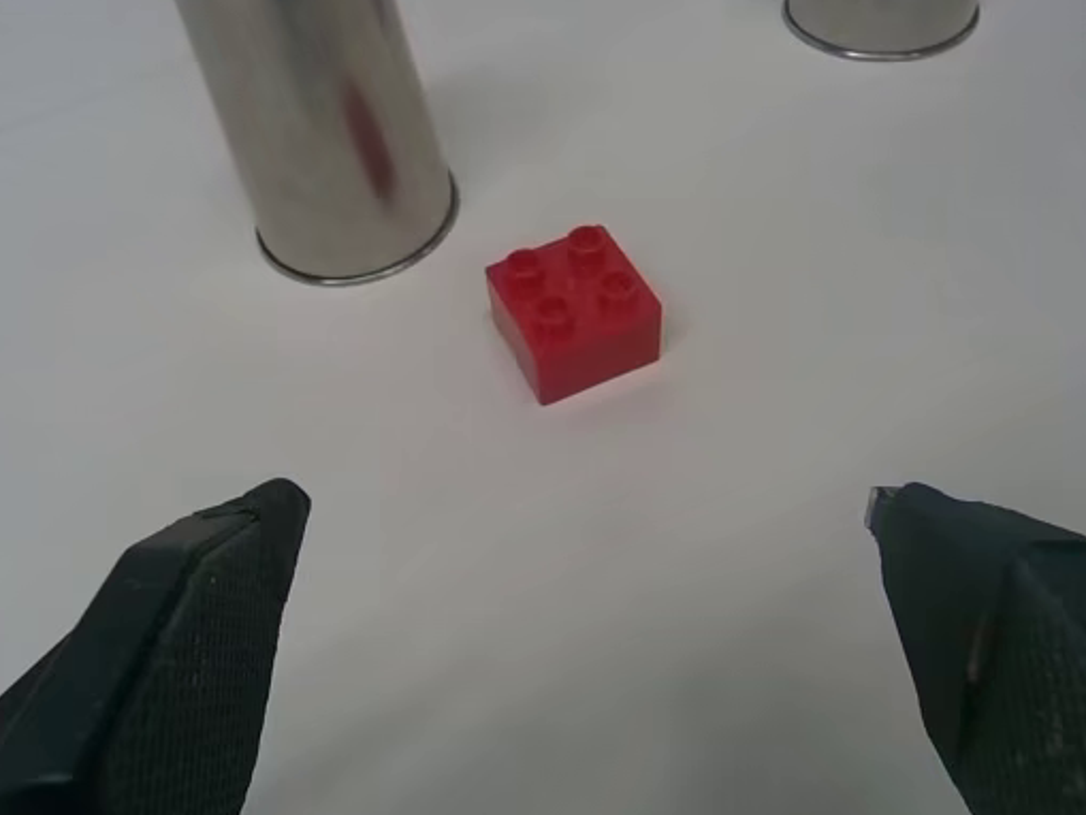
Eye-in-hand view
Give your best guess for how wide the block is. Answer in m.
0.034 metres
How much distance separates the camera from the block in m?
0.185 metres
